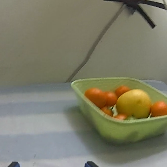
**Camera-to-green basket near (134, 129) range? Tell me briefly.**
Roughly 26 centimeters from the viewpoint.

**If I'm looking through this camera, how far away is the point at (2, 26)? Tell me briefly.**
Somewhere near 44 centimeters.

**Of the two, the point at (115, 72) and the yellow citrus fruit near (134, 102), which one is farther back? Answer in a sentence.**
The point at (115, 72) is the more distant one.

**Does the point at (47, 132) appear deeper in the image than the point at (44, 102)? Return a boolean.**
False

**What's the depth of the point at (109, 149) in this frame? Tell me briefly.**
27 centimeters or so.

**the depth at the point at (53, 49)? Answer in a sentence.**
It's 51 centimeters away.

**For this image, determine the depth of the point at (114, 149). Answer in a sentence.**
I'd say 27 centimeters.

**Find the distance between the yellow citrus fruit near (134, 102) and the green basket near (134, 129). Tell me briefly.**
Around 6 centimeters, point to point.

